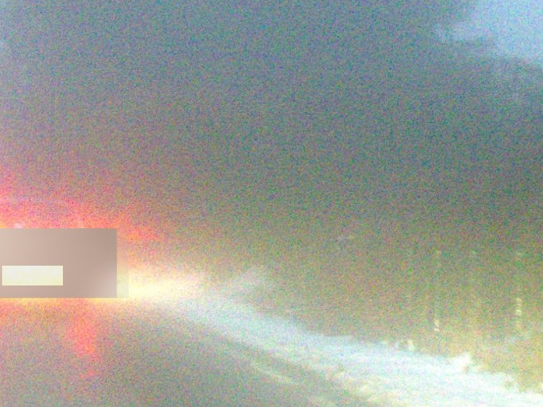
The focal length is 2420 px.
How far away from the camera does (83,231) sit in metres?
28.8

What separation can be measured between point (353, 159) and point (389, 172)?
1.90m

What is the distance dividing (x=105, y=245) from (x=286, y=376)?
9.54m

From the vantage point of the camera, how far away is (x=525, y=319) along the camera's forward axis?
1836 centimetres

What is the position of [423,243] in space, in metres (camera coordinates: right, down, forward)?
(1.65, 0.43, 26.45)

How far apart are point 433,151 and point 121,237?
18.9ft

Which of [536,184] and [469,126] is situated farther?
[469,126]

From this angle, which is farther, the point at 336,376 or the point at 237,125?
the point at 237,125

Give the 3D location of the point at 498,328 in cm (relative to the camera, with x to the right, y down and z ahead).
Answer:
(180, 99, 1926)

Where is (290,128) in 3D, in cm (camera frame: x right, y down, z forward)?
(26, -104, 3399)

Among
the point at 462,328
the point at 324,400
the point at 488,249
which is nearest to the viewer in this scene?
the point at 324,400

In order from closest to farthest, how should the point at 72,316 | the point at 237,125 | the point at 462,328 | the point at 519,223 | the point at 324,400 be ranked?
the point at 324,400 → the point at 462,328 → the point at 519,223 → the point at 72,316 → the point at 237,125

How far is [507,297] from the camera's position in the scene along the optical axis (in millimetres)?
22617

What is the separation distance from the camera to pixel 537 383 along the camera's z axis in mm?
16662

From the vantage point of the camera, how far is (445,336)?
2168 centimetres

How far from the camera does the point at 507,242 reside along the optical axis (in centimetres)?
2270

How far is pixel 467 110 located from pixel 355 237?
2.31 meters

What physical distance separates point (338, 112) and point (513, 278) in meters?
15.0

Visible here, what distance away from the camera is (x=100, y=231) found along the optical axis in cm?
2882

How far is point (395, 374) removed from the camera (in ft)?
61.8

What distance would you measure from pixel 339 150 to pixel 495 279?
496 inches

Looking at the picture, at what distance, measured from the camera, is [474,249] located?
22.8 metres

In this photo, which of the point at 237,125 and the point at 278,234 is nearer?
the point at 278,234
